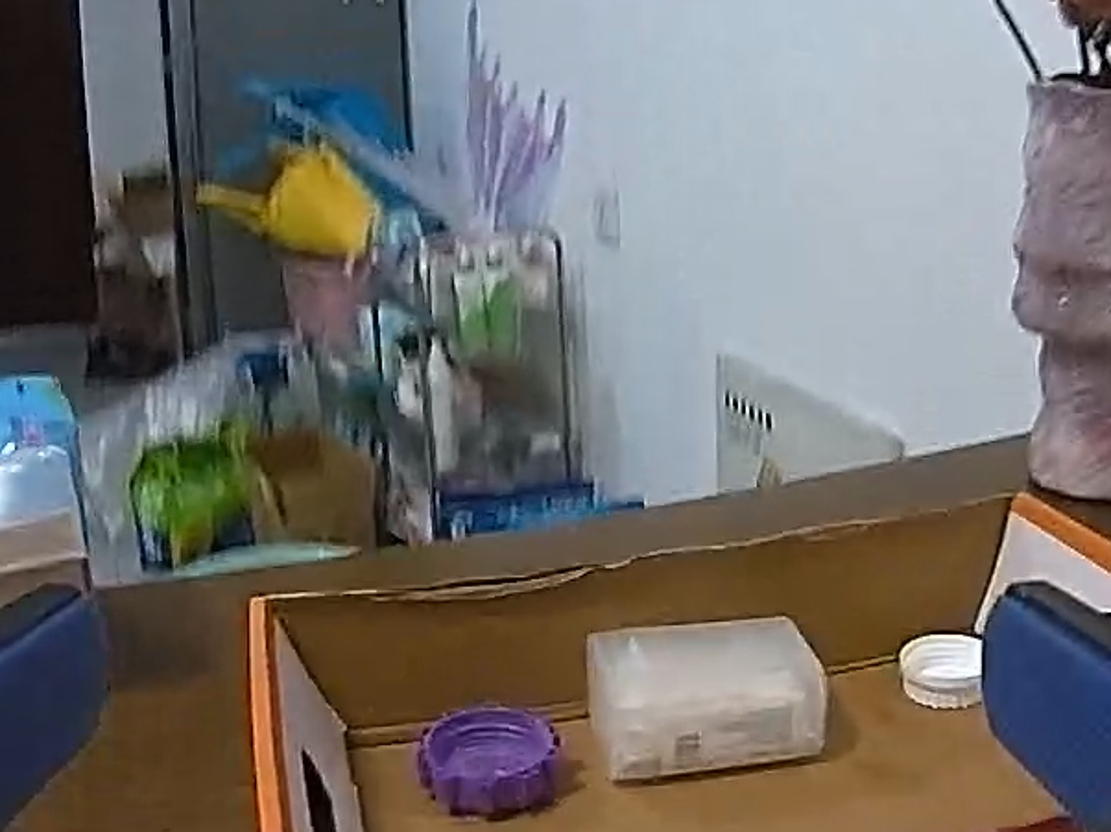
Prompt: Whats the length of the white translucent container at (670, 696)
Use a full sentence.
Response: The estimated length of the white translucent container at (670, 696) is 3.5 in.

Prompt: How far does the camera sit from the purple cap? Use a full sentence.
Response: The z-distance from the camera to the purple cap is 18.9 in.

Prompt: Compute the depth of the white translucent container at (670, 696) in camera coordinates. Use a full sentence.
Response: The camera depth at the white translucent container at (670, 696) is 19.3 in.

Prompt: distance the white translucent container at (670, 696) and the purple cap at (486, 762)
Use a full sentence.
Response: The estimated distance from the purple cap at (486, 762) to the white translucent container at (670, 696) is 2.8 in.

